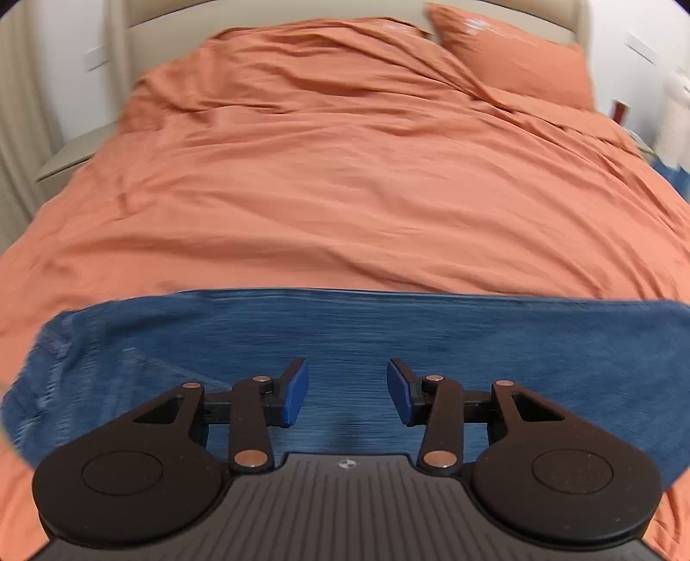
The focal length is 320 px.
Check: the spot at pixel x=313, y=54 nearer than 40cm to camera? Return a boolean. False
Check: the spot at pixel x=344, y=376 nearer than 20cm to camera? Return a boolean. False
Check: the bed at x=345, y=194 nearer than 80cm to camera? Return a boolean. True
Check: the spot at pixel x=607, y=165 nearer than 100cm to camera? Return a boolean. True
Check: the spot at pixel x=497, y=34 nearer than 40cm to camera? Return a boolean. False
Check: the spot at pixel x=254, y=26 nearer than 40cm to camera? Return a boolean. False
